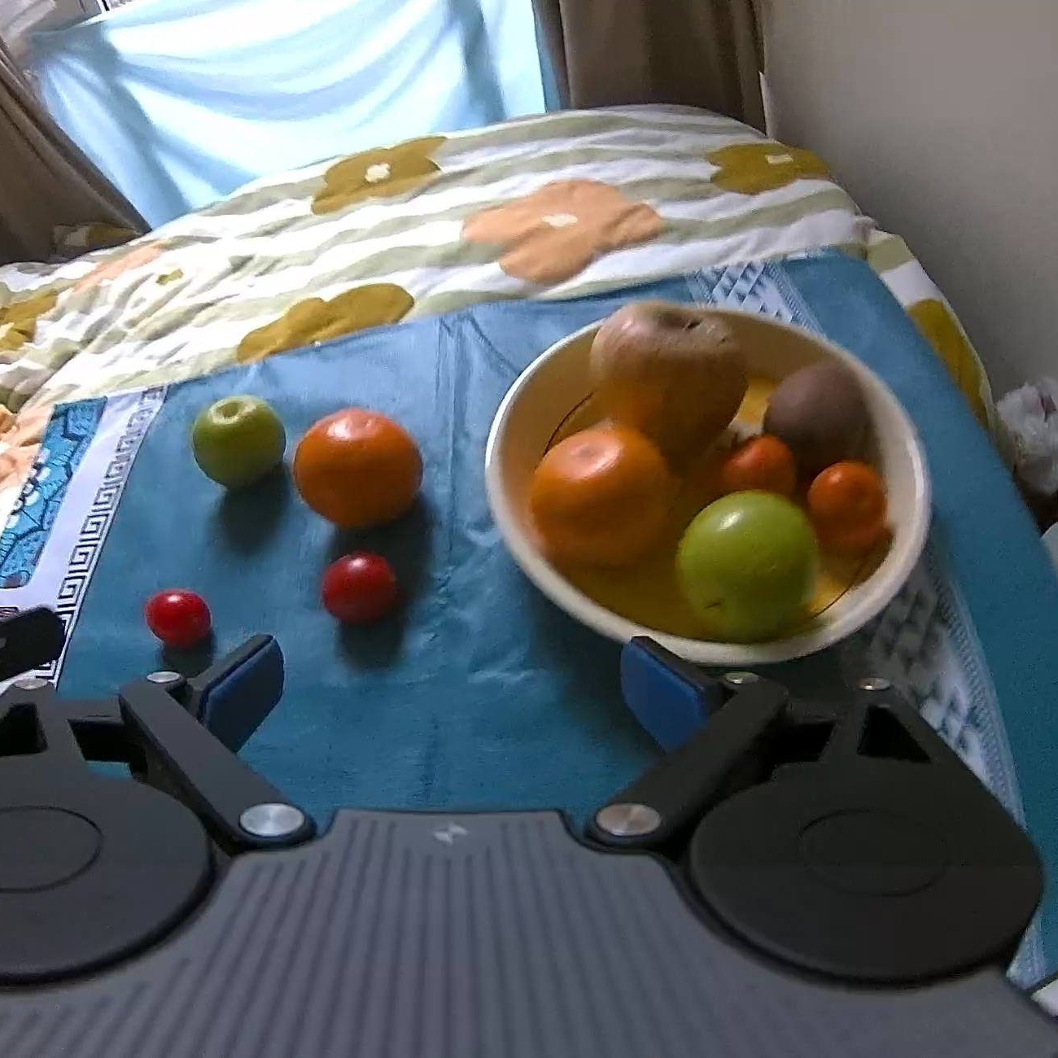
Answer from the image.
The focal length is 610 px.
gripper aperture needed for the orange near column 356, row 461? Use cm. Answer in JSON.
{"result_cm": 6.0}
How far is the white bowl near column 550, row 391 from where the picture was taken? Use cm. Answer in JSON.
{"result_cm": 29.5}
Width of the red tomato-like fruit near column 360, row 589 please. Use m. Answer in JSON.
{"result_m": 0.033}
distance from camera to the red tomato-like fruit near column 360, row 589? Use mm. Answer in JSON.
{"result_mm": 252}
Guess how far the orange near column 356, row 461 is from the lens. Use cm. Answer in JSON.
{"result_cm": 27.0}
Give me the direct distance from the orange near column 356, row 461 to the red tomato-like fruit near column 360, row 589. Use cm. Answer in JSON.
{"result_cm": 5.8}
